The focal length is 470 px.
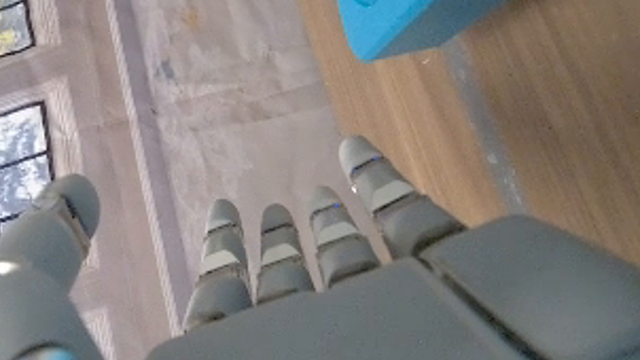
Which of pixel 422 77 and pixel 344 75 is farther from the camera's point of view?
pixel 344 75

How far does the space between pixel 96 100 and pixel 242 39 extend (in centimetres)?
17.0

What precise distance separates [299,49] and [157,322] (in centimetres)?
29.8

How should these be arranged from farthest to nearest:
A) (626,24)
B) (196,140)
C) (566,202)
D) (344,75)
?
1. (196,140)
2. (344,75)
3. (566,202)
4. (626,24)

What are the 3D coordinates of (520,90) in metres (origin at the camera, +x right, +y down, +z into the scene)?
(0.073, -0.032, 0.205)

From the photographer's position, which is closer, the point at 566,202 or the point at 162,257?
the point at 566,202

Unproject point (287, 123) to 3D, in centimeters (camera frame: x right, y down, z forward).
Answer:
(-3.8, -5.3, 49.3)

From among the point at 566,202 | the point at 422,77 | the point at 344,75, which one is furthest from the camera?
the point at 344,75

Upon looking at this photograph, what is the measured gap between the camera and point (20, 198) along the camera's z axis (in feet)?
1.420

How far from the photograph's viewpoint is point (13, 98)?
1.492 ft

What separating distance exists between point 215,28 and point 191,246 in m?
0.221

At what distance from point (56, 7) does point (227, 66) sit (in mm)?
209

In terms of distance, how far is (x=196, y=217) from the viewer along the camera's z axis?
0.454 m

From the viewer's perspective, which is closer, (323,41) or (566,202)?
(566,202)

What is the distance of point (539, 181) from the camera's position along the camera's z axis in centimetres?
21.1

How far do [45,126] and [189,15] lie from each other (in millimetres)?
193

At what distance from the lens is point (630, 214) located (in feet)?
0.566

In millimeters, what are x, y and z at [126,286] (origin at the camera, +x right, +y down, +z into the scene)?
(-189, 96, 429)

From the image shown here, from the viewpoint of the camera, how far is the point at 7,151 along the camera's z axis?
44.2 cm

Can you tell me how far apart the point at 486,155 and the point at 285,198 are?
257mm

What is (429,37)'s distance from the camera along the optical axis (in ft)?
0.591

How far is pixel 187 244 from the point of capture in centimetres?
44.7

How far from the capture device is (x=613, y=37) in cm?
15.7
